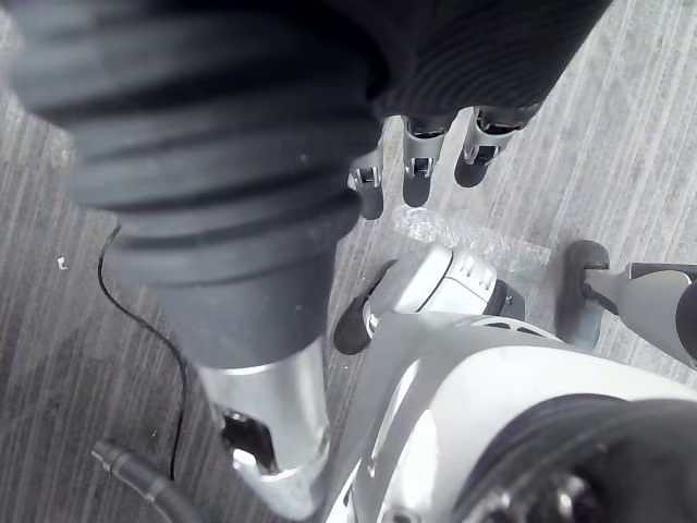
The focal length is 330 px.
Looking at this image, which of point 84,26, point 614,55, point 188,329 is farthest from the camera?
point 614,55

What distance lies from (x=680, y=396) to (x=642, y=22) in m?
0.823

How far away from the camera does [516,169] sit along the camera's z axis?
0.594m

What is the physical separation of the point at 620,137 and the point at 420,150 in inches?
26.50

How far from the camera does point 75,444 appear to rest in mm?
636

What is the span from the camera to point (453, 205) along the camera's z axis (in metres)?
0.598

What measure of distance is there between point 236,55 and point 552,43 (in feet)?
0.210

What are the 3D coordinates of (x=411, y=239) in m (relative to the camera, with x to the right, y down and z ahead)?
(0.131, -0.067, 0.602)

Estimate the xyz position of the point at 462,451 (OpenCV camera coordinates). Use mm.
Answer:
(31, 45, 84)

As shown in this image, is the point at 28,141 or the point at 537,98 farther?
the point at 28,141

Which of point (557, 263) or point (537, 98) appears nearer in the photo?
point (537, 98)

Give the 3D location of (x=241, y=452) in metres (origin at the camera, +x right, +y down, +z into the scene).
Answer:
(-0.022, 0.040, 0.075)

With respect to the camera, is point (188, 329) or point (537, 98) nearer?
point (188, 329)

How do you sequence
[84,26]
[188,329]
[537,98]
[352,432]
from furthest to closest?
[352,432] → [537,98] → [188,329] → [84,26]

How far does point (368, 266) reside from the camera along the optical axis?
607mm

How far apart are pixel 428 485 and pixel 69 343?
2.501ft

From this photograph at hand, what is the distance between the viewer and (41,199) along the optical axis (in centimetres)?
60.0

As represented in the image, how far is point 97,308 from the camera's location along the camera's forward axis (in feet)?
2.020

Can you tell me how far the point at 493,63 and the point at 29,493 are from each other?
998 mm

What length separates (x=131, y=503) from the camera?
64.6cm

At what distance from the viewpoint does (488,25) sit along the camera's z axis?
0.060 m

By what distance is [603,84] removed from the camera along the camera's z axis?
58.5 cm

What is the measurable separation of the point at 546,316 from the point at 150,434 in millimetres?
788
